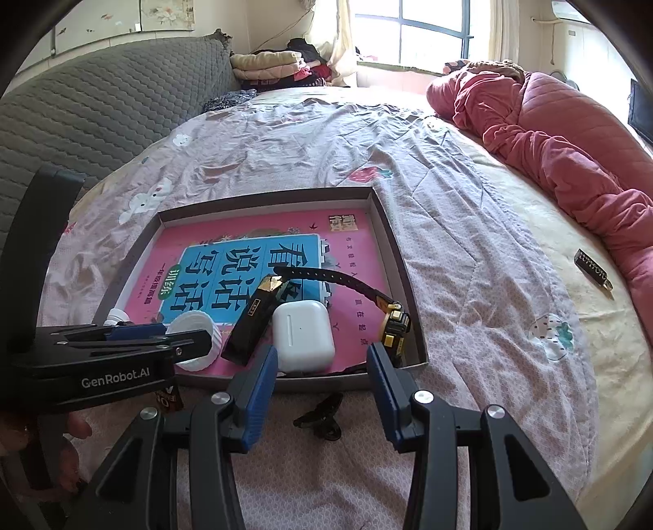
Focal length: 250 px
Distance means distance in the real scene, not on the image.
The estimated distance from point (318, 320) to point (417, 318) is 7.2 centimetres.
Out of point (139, 247) and point (417, 318), the one further from the camera is point (139, 247).
Of point (421, 87) and point (292, 94), the one with the larger depth is point (421, 87).
